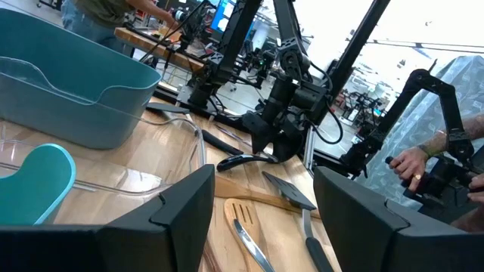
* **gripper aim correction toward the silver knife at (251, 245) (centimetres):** 0.1 left; 18.7 down
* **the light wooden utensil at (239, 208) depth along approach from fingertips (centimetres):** 22.9
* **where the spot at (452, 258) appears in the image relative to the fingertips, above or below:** below
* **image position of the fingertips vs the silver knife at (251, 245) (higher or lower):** higher
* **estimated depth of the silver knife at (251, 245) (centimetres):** 32.0
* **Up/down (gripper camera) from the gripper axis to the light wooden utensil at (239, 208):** down
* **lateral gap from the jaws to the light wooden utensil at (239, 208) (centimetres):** 1.8 left
